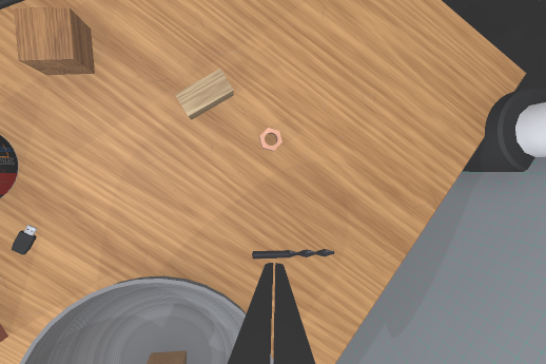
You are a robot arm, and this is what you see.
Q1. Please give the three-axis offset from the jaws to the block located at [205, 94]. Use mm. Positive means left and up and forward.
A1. [63, 45, 192]

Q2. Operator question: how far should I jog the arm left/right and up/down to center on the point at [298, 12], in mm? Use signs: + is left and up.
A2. [-21, 119]

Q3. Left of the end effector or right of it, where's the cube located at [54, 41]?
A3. left

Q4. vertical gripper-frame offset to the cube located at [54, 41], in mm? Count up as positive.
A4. 87

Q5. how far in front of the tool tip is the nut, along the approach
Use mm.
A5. 202

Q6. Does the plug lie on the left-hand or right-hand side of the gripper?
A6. left

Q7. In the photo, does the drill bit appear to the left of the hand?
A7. No

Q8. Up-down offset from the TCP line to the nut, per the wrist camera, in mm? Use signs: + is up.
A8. 8

